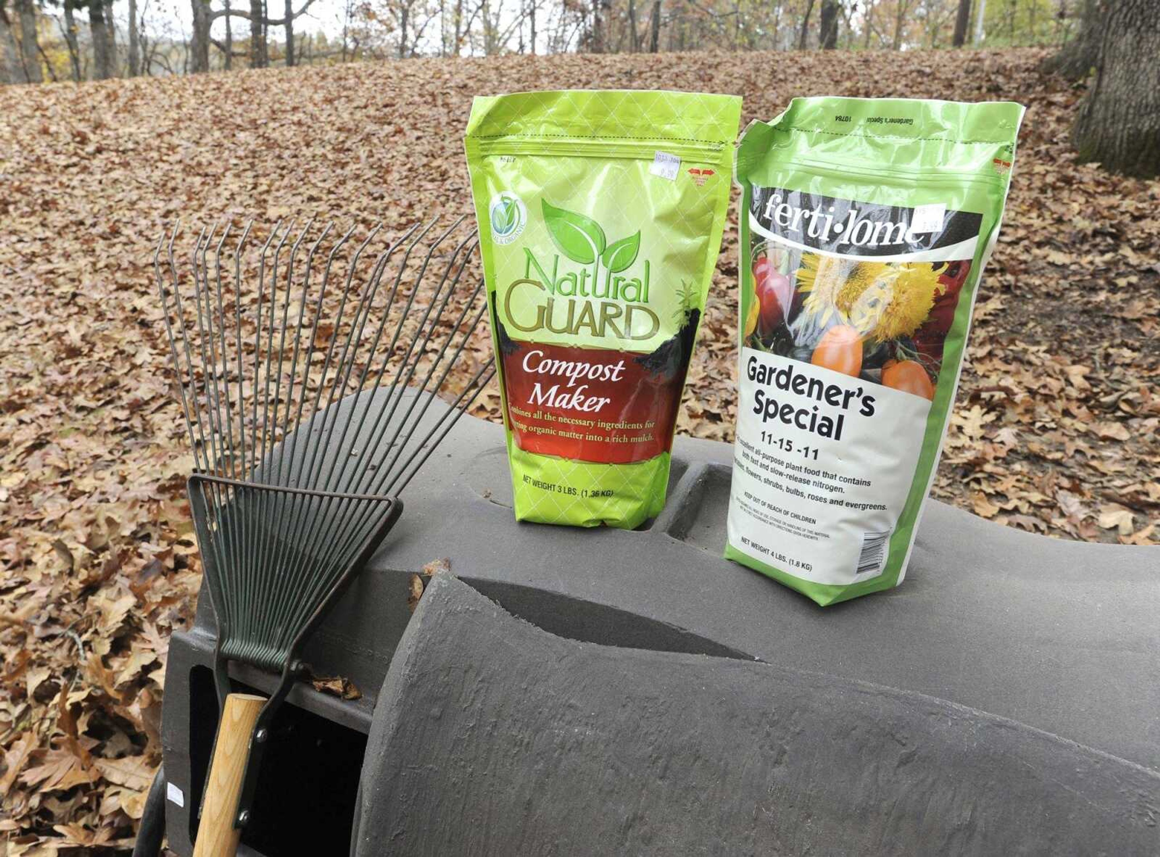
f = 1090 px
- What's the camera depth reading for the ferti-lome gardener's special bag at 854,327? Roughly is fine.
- 64cm
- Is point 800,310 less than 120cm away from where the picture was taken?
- yep
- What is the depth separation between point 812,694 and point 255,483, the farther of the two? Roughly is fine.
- 22cm
